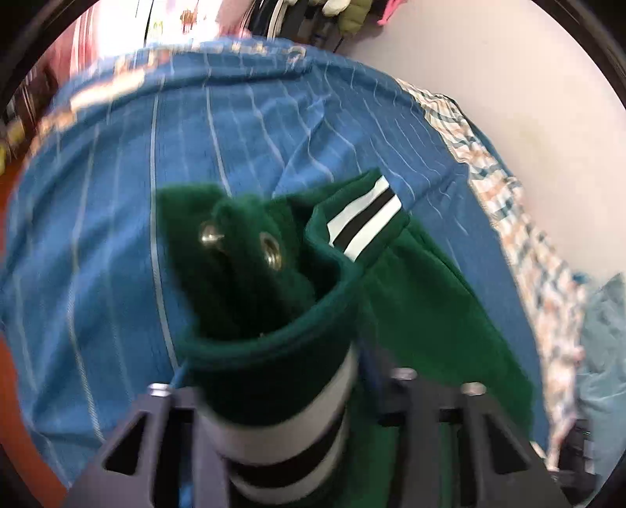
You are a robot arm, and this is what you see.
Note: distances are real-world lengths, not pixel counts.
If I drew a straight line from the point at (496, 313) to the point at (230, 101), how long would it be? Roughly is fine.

0.44 metres

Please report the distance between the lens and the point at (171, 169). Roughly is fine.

0.15 metres

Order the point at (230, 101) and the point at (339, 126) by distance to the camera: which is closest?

the point at (230, 101)

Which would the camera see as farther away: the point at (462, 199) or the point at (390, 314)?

the point at (462, 199)

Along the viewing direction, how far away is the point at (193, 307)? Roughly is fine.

0.07 metres

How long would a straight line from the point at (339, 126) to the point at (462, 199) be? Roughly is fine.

0.25 metres

